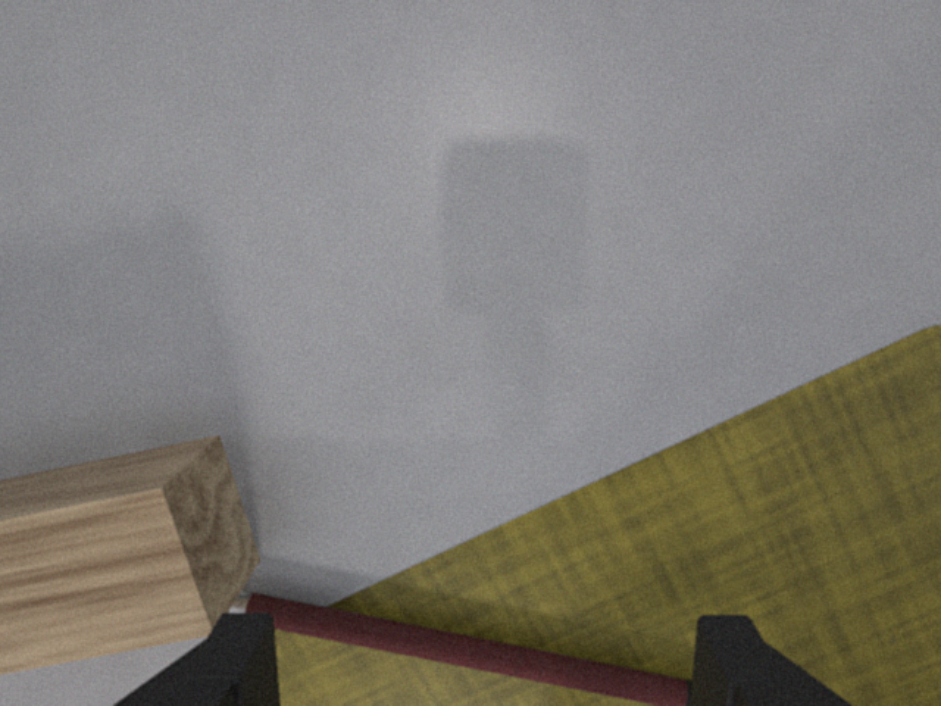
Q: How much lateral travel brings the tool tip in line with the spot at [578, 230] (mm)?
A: 22 right
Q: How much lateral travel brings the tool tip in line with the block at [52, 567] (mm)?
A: 94 left
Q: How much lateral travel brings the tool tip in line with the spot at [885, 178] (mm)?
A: 91 right
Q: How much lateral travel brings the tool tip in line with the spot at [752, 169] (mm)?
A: 60 right
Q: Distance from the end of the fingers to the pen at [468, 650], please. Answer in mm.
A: 75
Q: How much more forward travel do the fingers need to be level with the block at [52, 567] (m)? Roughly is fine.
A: 0.04
